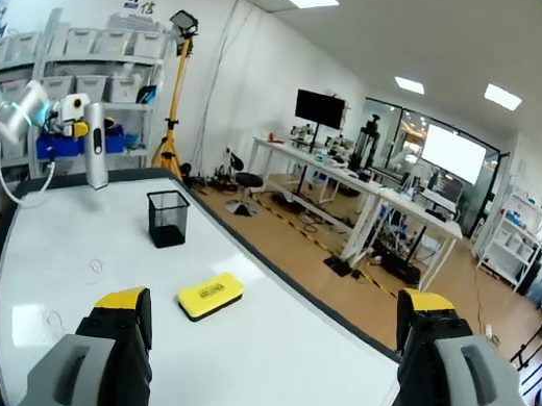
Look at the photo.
1. quick q: the surface at (157, 195) under 17 cm from the cam? (Y/N)
N
2. Report the point-to-point distance between the surface at (303, 29) and the surface at (115, 176). Report lengths in centimeters. Digits only.
355
3. Give me the direct distance from the surface at (157, 195) to the surface at (243, 373). Report lengths in centimeters. Digits only.
38
4. The surface at (243, 373) is how far from the camera in centimeters? Digits only.
23
5. Farther one, the surface at (245, 126) or the surface at (115, 176)?
surface at (245, 126)
6. which is deeper the surface at (257, 210) or the surface at (260, 161)
surface at (260, 161)
